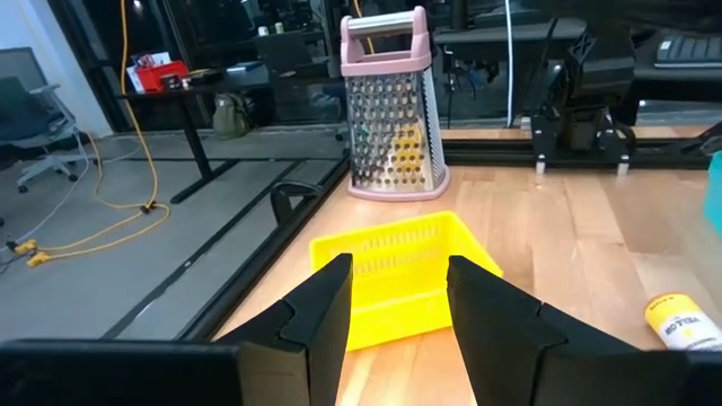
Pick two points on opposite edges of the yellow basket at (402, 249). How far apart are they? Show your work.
Physical size: about 11.2 cm
Opposite edges: (394, 222), (422, 332)
Size in the image = sqrt((422 - 394)^2 + (332 - 222)^2) = 114 px
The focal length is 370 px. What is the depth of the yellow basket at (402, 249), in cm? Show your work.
Depth = focal length * physical size / size in the image = 370 * 11.2 / 114 = 36.4 cm
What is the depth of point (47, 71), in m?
3.48
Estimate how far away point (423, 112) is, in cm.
48.4
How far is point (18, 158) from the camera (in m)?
3.28
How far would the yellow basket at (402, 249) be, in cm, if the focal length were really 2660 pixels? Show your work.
Depth = focal length * physical size / size in the image = 2660 * 11.2 / 114 = 261.3 cm
